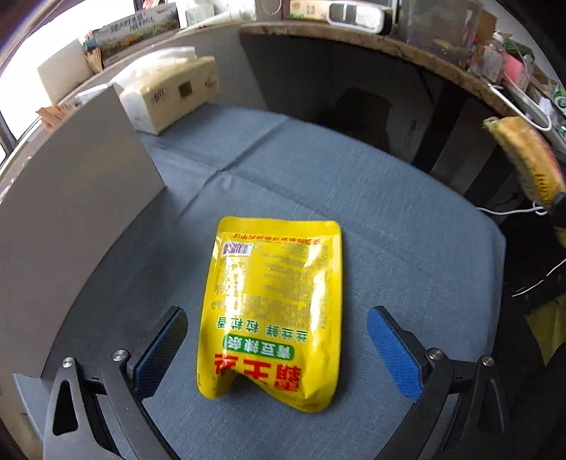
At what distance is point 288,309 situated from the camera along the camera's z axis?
0.12 m

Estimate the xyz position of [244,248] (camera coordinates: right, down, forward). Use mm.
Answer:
(-23, 2, 143)

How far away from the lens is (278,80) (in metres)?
0.58

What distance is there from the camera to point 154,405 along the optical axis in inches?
4.09

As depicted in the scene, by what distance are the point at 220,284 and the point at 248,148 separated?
152 millimetres

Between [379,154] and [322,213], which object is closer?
[322,213]

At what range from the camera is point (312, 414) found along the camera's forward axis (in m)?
0.10

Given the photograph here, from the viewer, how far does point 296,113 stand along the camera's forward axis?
78.0 centimetres

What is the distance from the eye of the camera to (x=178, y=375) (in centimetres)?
11.7

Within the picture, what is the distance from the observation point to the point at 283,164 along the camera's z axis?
199mm

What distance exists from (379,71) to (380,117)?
263 mm

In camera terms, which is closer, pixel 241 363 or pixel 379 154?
pixel 241 363

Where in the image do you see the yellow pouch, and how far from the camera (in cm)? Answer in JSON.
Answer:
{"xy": [272, 311], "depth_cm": 11.9}

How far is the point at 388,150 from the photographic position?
102.6 centimetres

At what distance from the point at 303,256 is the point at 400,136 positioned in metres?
1.16

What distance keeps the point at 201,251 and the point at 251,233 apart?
43 millimetres

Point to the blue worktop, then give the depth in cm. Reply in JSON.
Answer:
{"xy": [389, 212], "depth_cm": 16.9}

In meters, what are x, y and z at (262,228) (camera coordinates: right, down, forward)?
(-0.012, -0.012, 0.155)

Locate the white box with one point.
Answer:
(71, 219)

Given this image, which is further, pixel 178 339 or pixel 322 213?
pixel 322 213
